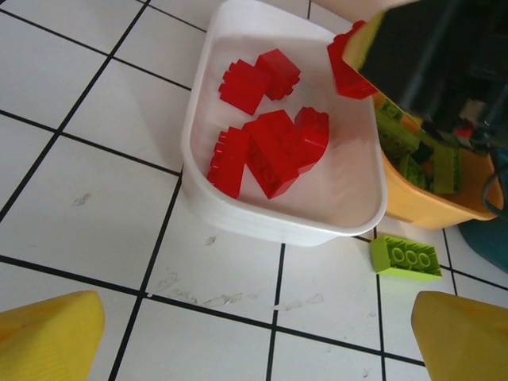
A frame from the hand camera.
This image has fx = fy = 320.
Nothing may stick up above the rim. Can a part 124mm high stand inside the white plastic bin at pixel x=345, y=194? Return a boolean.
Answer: False
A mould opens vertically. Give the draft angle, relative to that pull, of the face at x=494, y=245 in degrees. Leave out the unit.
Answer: 4
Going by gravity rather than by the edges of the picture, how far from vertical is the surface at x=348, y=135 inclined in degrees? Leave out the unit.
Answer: 2
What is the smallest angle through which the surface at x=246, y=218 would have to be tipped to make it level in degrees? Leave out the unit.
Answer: 78
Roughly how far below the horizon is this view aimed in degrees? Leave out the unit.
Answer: 53
